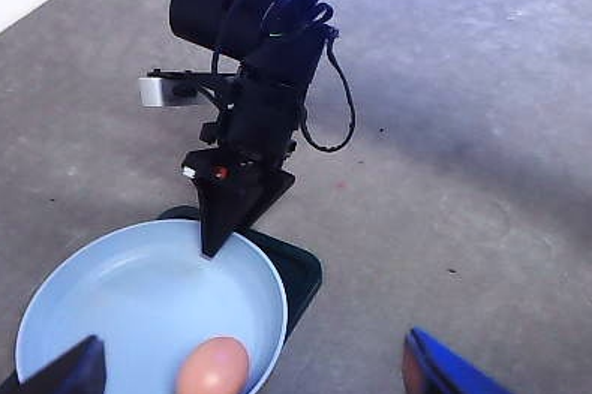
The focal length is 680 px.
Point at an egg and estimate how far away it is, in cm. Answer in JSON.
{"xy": [213, 373], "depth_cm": 46.5}
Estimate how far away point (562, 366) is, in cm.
49.0
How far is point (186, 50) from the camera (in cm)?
85.1
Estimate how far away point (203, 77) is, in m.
0.519
